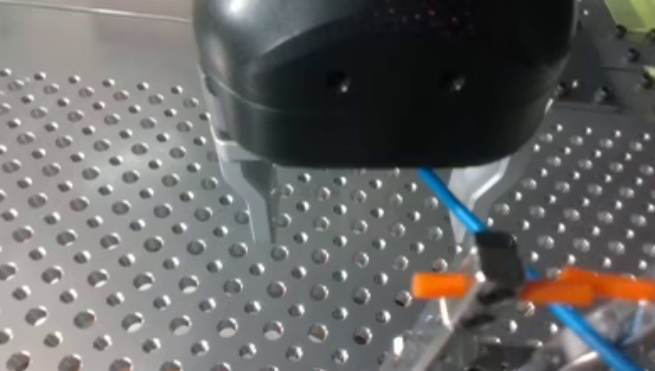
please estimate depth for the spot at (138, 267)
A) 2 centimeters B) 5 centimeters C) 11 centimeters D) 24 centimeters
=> D
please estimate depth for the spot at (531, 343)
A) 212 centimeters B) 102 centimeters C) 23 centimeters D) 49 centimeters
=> C
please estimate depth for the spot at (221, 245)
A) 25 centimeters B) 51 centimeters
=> A
